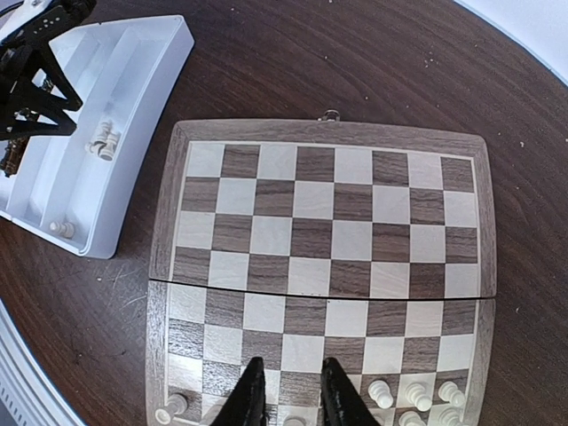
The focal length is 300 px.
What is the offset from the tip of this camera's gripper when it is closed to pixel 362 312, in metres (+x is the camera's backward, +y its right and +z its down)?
(-0.117, 0.053, 0.021)

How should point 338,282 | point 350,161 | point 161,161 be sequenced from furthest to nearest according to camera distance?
point 161,161 → point 350,161 → point 338,282

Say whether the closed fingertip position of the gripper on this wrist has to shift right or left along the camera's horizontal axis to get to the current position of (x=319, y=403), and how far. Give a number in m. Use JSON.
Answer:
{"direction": "right", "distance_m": 0.022}

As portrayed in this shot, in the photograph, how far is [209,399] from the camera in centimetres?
20.2

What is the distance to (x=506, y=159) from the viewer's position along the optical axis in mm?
252

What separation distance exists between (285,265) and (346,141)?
0.365 ft

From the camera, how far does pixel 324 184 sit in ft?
0.766

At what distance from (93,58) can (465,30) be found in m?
0.497

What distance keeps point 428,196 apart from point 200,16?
0.341 meters

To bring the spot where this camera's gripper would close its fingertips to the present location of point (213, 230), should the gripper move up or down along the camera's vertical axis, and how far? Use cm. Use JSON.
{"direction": "up", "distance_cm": 3.9}

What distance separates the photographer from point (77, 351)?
240 millimetres

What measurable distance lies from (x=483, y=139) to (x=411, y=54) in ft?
0.418

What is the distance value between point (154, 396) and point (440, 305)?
245 millimetres

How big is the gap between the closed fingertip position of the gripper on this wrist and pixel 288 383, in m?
0.133

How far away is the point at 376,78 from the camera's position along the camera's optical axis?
0.280 m

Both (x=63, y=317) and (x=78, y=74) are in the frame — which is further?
(x=78, y=74)

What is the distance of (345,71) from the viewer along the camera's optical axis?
0.284m

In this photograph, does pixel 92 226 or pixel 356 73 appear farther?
pixel 356 73

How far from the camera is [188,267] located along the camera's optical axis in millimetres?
226

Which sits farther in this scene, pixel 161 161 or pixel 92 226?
pixel 161 161

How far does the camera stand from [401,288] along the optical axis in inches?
8.30

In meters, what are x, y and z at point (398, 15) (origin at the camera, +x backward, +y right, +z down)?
(-0.300, 0.135, -0.240)

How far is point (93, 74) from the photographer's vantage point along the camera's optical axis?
0.312m

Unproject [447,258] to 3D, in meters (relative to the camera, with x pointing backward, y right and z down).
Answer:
(-0.213, 0.125, 0.038)

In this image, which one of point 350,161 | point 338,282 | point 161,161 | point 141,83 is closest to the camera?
point 338,282

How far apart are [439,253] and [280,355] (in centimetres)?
14.5

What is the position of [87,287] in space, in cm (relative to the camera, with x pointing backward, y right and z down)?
(-25.4, -20.5, 7.9)
